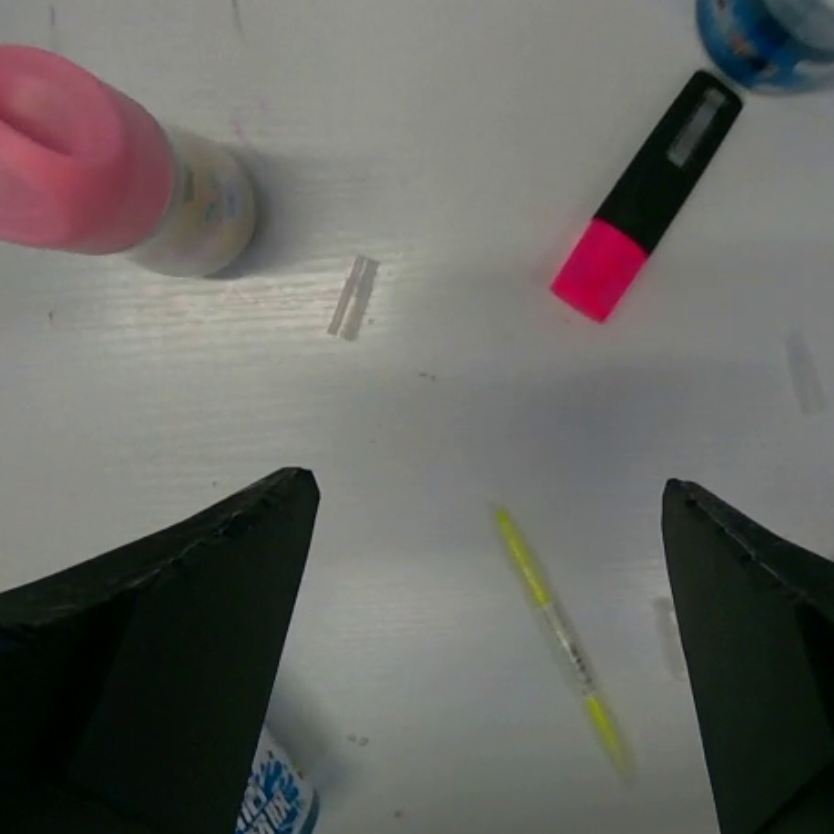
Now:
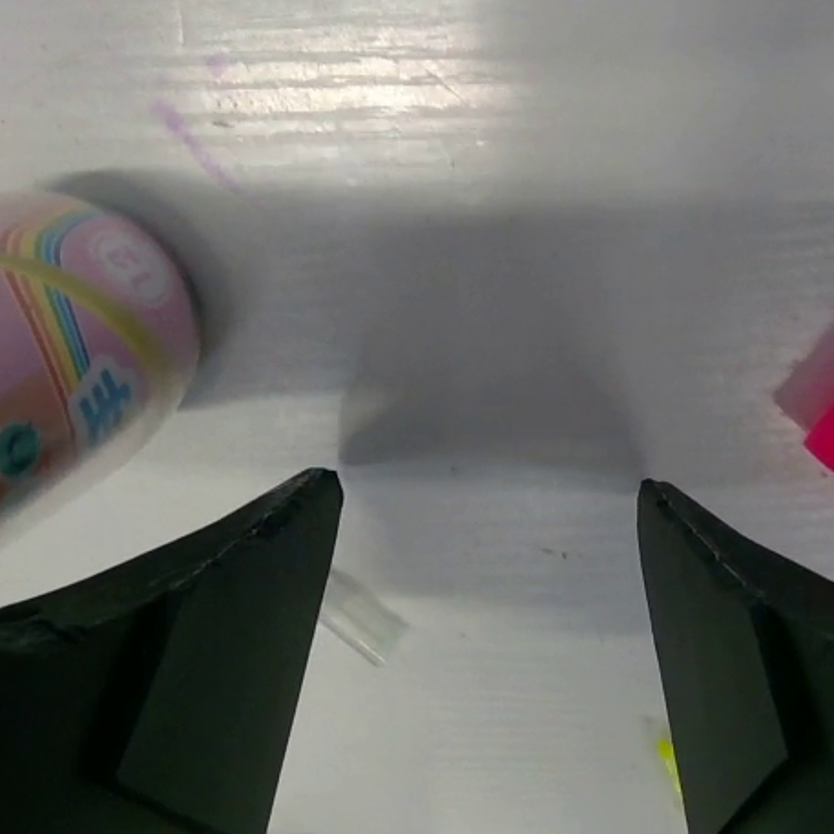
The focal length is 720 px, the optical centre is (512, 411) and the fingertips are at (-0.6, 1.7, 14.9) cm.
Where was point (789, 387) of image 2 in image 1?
[538, 270]
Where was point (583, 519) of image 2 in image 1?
[443, 350]
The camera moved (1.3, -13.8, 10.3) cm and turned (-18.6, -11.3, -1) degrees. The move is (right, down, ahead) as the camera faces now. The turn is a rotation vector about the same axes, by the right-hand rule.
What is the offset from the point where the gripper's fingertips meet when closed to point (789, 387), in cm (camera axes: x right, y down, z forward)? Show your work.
Match in image 1: (538, 270)
Lens distortion: small
With the camera's turn undone = (538, 270) rotated by (18.6, 11.3, 1) degrees = (703, -7)
Parallax in y = -7 - 387 = -394 px
Pixels from centre = -7 - 411 = -418 px
Depth = (focal length * move down - pixels from centre * move ahead) / parallax = (720 * (-13.8) - (-418) * 10.3) / (-394) = (-9936 - (-4305.4)) / (-394) = -5630.6 / (-394) = 14.3 cm
Right of the camera = (x - centre x) * depth / focal length = (789 - 512) * 14.3 / 720 = 5.5 cm
Down from the camera = (y - centre y) * depth / focal length = (387 - 411) * 14.3 / 720 = -0.5 cm
Offset = (right, down, depth) - fingertips = (5.5, -0.5, 14.3) - (-0.6, 1.7, 14.9) = (6.1, -2.2, -0.6) cm
Between the fingers? no
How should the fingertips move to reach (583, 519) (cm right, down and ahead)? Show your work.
Match in image 1: (443, 350)
Lens distortion: small
With the camera's turn undone = (443, 350) rotated by (18.6, 11.3, 1) degrees = (590, 98)
Parallax in y = 98 - 519 = -421 px
Pixels from centre = 98 - 411 = -313 px
Depth = (focal length * move down - pixels from centre * move ahead) / parallax = (720 * (-13.8) - (-313) * 10.3) / (-421) = (-9936 - (-3223.9)) / (-421) = -6712.1 / (-421) = 15.9 cm
Right of the camera = (x - centre x) * depth / focal length = (583 - 512) * 15.9 / 720 = 1.6 cm
Down from the camera = (y - centre y) * depth / focal length = (519 - 411) * 15.9 / 720 = 2.4 cm
Offset = (right, down, depth) - fingertips = (1.6, 2.4, 15.9) - (-0.6, 1.7, 14.9) = (2.2, 0.7, 1.0) cm
Between the fingers? maybe
